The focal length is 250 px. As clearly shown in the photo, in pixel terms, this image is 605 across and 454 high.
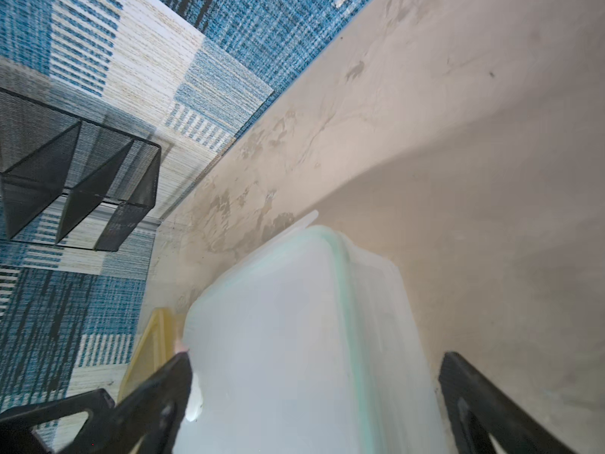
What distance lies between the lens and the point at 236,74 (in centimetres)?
38.8

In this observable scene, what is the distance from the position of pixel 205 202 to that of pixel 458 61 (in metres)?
0.454

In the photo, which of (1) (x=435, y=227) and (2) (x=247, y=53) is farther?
(2) (x=247, y=53)

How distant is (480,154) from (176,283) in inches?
21.53

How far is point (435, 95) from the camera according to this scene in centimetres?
18.0

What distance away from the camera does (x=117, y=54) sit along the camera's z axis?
1.215ft

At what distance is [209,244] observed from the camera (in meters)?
0.444

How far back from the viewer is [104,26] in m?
0.338

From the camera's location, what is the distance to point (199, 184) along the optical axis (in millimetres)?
564

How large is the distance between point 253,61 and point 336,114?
18.9 centimetres

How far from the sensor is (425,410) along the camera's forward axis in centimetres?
14.2

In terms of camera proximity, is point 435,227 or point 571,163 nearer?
point 571,163

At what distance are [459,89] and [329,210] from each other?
0.131 metres

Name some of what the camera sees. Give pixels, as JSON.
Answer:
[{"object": "amber lunch box", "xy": [152, 345]}]

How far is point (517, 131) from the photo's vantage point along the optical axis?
136 millimetres

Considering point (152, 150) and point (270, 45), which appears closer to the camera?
point (270, 45)

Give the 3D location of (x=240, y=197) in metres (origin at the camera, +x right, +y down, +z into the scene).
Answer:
(-0.092, -0.042, 0.391)

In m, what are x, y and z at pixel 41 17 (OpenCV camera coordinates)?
(-0.319, -0.240, 0.331)
